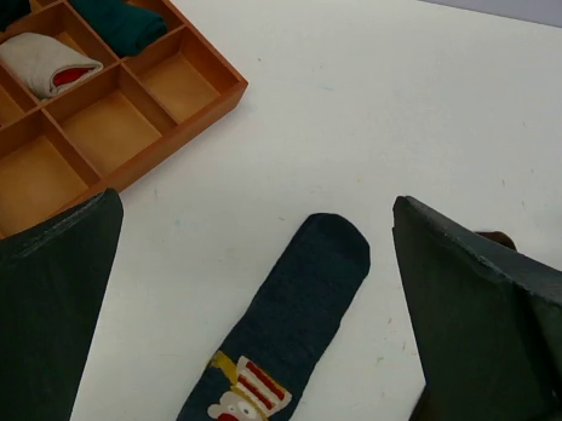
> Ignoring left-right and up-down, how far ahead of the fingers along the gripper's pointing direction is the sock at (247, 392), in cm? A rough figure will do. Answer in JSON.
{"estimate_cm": 1}
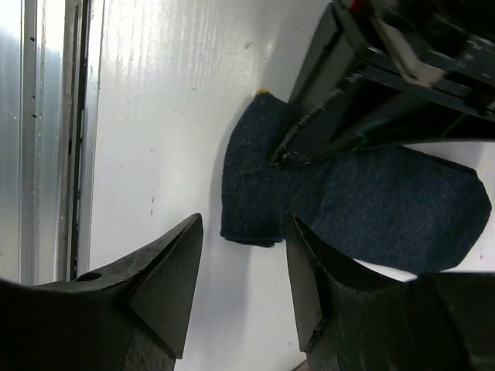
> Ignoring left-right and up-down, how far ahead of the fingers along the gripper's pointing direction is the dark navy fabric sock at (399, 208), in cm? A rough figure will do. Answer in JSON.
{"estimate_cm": 4}
